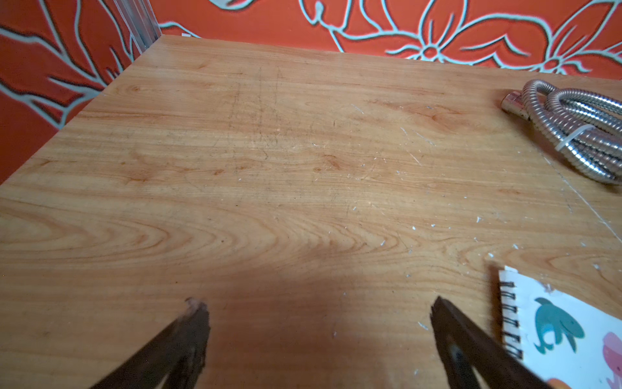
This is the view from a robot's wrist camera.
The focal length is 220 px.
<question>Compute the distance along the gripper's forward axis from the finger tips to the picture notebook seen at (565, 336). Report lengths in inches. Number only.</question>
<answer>0.9</answer>
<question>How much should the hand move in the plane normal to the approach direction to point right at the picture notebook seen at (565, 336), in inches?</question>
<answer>right: 6.4, then down: 2.1</answer>
